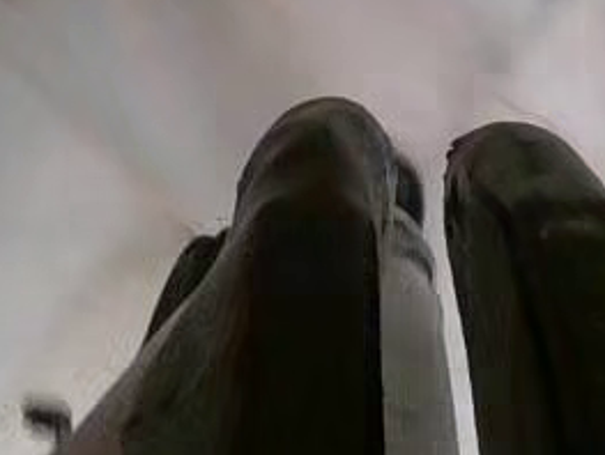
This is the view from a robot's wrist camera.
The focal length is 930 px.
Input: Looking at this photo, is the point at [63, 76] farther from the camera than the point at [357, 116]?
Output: yes
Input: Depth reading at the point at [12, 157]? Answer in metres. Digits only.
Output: 0.637
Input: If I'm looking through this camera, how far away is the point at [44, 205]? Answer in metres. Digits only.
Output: 0.642
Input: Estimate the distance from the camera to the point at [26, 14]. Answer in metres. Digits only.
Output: 0.619
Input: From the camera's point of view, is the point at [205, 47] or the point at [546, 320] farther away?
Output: point at [205, 47]
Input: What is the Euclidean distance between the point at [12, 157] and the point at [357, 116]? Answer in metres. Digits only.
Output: 0.579
